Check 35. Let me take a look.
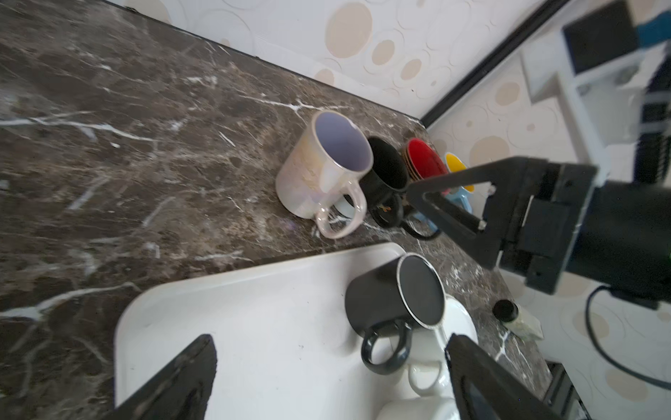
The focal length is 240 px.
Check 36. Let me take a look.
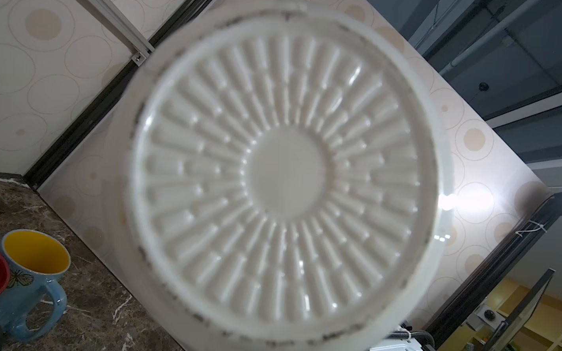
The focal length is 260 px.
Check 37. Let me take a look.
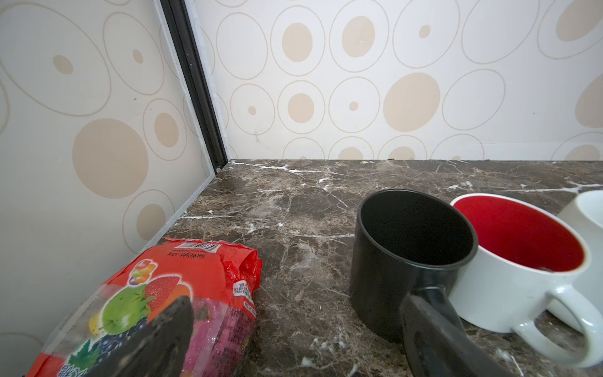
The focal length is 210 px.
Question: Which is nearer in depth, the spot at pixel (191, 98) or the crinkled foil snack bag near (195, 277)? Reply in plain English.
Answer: Looking at the spot at pixel (191, 98) and the crinkled foil snack bag near (195, 277), what sits nearer the lens is the crinkled foil snack bag near (195, 277).

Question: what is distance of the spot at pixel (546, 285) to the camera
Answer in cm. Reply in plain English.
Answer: Along the camera's viewing axis, the spot at pixel (546, 285) is 14.0 cm out.

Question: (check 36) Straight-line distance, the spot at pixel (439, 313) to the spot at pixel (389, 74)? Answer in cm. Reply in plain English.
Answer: The segment joining the spot at pixel (439, 313) and the spot at pixel (389, 74) has a length of 81.5 cm.

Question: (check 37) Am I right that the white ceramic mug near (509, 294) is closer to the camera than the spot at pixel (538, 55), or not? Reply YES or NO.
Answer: YES.

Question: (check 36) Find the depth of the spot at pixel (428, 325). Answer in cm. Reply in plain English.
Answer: The depth of the spot at pixel (428, 325) is 67.3 cm.

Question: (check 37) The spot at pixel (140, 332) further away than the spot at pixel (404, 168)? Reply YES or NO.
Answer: NO.

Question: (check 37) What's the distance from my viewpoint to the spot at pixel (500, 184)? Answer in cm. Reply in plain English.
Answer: The camera is separated from the spot at pixel (500, 184) by 34.6 cm.

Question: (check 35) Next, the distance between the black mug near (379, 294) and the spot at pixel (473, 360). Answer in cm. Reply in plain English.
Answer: In the real scene, the black mug near (379, 294) and the spot at pixel (473, 360) are separated by 19.8 cm, point to point.

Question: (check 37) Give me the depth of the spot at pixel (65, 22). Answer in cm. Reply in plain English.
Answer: Along the camera's viewing axis, the spot at pixel (65, 22) is 24.4 cm out.

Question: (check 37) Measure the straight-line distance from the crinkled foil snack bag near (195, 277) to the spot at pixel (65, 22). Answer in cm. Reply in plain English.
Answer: A straight line from the crinkled foil snack bag near (195, 277) to the spot at pixel (65, 22) would be 31.7 cm long.

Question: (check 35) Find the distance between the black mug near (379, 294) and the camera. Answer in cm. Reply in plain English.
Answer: The camera sees the black mug near (379, 294) at a depth of 27.1 cm.

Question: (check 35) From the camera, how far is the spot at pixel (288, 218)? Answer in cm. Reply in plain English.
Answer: The photo places the spot at pixel (288, 218) at a depth of 33.2 cm.

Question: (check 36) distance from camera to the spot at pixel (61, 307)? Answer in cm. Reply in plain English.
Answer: The spot at pixel (61, 307) is at a depth of 36.7 cm.

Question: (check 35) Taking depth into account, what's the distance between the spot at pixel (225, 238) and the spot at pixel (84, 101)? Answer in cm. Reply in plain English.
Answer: From the spot at pixel (225, 238) to the spot at pixel (84, 101) it is 19.9 cm.

